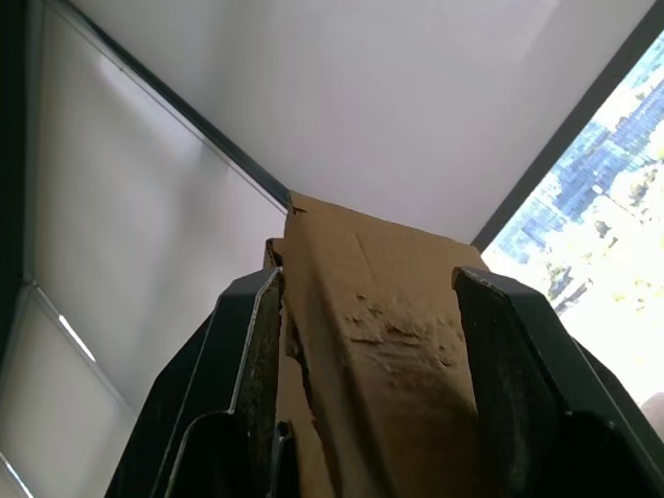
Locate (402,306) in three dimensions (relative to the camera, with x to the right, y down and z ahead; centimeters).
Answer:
(1.6, 1.3, 11.1)

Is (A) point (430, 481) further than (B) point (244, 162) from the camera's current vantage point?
No

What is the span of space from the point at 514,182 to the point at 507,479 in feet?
2.511

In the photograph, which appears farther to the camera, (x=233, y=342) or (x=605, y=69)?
(x=605, y=69)

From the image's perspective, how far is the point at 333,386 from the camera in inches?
3.62

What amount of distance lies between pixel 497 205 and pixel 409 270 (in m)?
0.724

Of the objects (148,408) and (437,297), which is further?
(437,297)

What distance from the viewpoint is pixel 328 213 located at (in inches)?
5.14

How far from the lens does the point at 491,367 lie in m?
0.082

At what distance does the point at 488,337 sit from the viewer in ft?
0.273

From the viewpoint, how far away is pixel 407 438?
3.25 inches

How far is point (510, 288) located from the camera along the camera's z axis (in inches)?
3.29

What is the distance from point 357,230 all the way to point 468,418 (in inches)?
2.28

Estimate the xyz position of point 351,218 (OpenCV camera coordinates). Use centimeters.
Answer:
(0.5, -0.9, 13.3)

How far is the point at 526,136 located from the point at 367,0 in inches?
13.68

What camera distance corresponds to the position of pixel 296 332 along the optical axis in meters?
0.111

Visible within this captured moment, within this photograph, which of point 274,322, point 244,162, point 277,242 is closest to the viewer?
point 274,322

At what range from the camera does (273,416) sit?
8.7 cm

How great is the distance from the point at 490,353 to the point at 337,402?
0.098 ft

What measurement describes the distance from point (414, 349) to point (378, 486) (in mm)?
31

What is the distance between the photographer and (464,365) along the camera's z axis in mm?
103

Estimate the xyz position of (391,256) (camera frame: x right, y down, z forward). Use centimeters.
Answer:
(1.6, 0.2, 12.6)

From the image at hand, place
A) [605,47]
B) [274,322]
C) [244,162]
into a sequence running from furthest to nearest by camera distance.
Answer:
[244,162] > [605,47] > [274,322]
